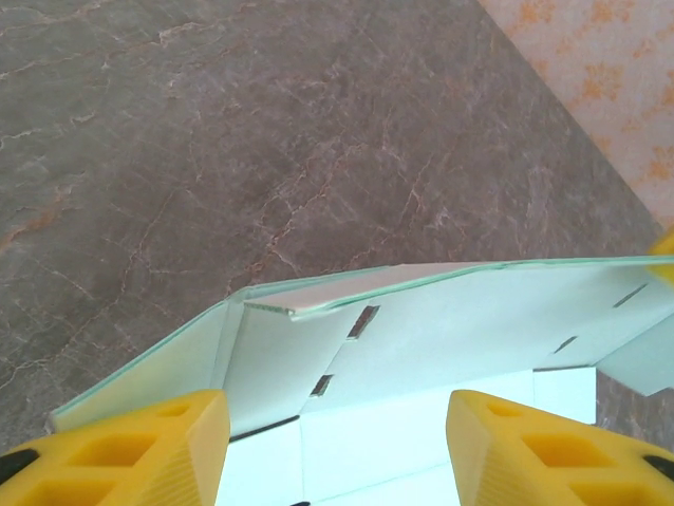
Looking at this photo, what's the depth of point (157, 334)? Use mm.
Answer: approx. 204 millimeters
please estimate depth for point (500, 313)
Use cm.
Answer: approx. 15.6 centimeters
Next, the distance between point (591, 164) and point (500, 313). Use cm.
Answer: approx. 46.9 centimeters
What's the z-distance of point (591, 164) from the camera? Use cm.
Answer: approx. 52.4 centimeters
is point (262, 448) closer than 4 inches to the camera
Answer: no
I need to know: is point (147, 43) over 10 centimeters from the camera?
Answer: yes
